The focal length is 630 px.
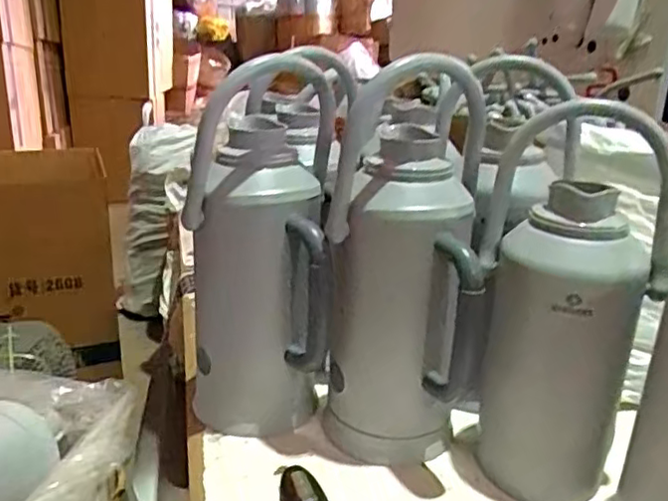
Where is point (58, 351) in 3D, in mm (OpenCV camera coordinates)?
(-620, 227, 1425)

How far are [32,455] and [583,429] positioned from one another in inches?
28.34

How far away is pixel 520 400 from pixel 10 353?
1.090m

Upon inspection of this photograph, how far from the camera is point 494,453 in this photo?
2.435ft

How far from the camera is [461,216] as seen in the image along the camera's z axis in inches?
26.58

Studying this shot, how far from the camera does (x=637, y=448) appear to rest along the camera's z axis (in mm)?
671

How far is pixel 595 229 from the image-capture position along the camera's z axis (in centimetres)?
64.8

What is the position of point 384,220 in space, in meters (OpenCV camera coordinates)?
(0.053, -0.032, 0.668)

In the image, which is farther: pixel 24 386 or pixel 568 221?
pixel 24 386

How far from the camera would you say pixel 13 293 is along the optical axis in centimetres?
185.4

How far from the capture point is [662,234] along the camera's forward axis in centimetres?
66.7

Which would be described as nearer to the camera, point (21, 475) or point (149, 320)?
point (21, 475)

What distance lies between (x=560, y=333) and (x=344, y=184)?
269 millimetres

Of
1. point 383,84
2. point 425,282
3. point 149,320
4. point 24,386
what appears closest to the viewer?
point 383,84

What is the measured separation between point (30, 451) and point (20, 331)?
61.3 centimetres

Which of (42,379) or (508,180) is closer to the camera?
(508,180)

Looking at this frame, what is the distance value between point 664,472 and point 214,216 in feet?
1.820

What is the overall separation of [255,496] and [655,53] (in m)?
1.842

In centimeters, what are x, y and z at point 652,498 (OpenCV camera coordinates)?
(33.2, 25.8, 66.0)

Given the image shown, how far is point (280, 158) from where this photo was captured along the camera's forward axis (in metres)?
0.720

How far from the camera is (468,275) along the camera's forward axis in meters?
0.661

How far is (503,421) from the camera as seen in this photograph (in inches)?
28.37

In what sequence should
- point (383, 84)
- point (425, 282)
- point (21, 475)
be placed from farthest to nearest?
point (21, 475)
point (425, 282)
point (383, 84)
